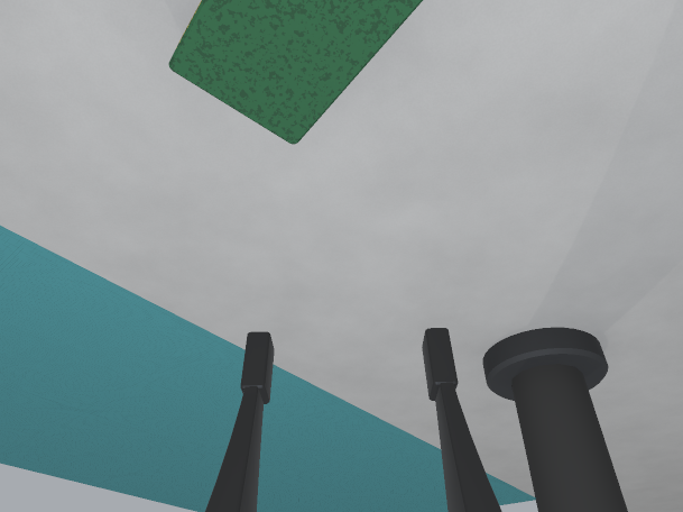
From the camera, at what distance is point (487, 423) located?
49.9cm

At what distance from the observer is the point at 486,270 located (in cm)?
30.7

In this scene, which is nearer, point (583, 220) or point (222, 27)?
point (222, 27)

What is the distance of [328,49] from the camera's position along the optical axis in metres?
0.173

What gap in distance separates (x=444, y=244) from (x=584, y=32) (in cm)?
13.2

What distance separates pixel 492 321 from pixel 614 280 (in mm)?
83

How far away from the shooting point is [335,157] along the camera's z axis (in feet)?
0.790

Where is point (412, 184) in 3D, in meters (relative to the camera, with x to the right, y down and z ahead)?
(0.037, -0.037, 0.253)

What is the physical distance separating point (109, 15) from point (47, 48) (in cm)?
3.4

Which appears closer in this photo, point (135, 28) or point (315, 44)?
point (315, 44)

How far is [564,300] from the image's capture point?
33.0cm

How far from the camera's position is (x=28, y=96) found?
218 mm

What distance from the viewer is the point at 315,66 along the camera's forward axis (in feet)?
0.585

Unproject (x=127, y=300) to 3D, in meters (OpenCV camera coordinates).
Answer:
(-0.871, 0.180, 1.960)

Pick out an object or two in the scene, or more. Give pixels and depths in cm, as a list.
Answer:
- sponge (289, 44): 17.2 cm

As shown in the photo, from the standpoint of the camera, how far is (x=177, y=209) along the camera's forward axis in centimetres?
27.1

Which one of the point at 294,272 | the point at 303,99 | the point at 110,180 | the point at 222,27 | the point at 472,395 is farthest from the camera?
the point at 472,395

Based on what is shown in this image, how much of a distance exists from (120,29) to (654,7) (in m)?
0.208
